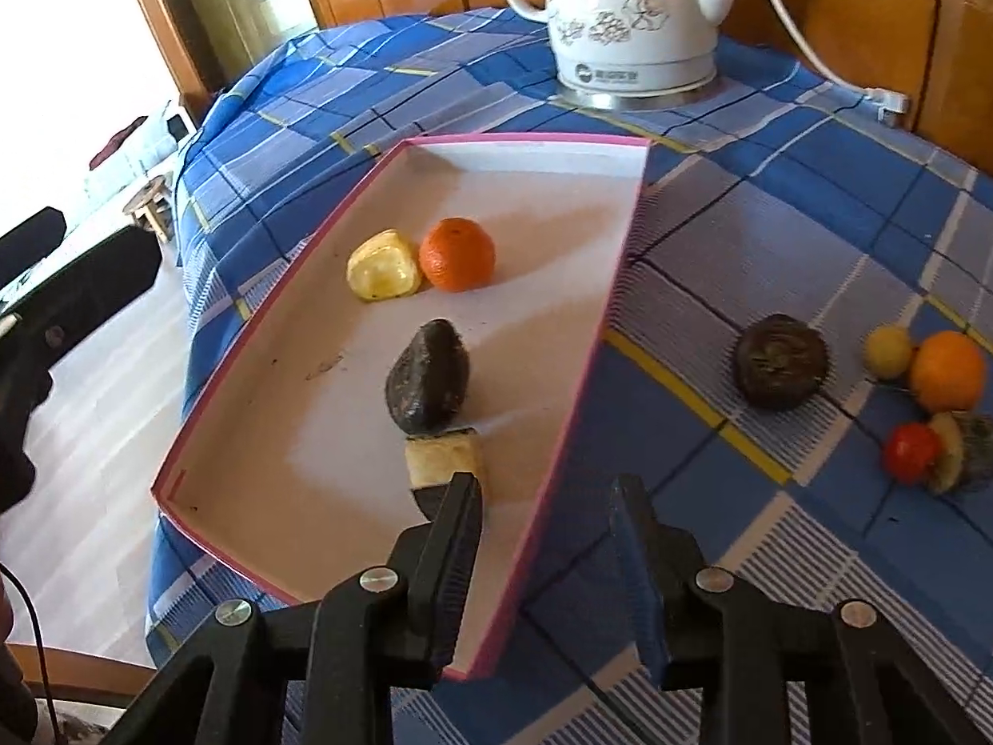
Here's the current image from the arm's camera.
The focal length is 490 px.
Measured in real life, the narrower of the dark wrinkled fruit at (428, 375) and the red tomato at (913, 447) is the red tomato.
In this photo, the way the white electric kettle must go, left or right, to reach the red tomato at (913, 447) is right.
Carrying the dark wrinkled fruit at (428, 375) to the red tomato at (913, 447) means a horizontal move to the right in the frame.
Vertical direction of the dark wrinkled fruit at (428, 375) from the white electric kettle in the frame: down
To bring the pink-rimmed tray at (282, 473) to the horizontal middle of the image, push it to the right.
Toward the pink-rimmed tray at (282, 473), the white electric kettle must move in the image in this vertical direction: down.
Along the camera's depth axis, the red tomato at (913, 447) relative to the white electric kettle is closer.
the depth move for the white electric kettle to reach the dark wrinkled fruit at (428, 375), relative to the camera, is closer
